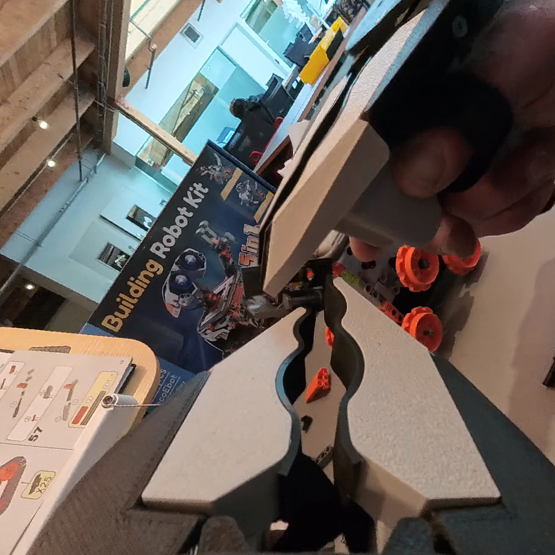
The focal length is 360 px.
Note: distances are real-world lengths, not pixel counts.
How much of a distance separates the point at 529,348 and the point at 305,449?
224mm

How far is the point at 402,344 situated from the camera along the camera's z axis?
0.316 feet

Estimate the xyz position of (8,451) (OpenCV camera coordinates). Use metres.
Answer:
(-0.206, 0.140, 0.291)

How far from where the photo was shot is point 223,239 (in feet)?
1.533

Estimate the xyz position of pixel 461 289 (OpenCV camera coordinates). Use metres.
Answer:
(0.155, 0.012, 0.289)

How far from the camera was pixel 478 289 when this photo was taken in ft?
0.896

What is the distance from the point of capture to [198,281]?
1.470ft

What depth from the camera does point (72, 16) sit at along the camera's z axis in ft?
16.380

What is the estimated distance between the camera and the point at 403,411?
0.074 meters

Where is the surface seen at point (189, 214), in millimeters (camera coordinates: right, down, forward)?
(-99, -66, 461)

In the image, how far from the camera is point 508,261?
0.265 meters

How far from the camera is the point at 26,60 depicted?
4.911 meters

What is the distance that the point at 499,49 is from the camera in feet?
0.407
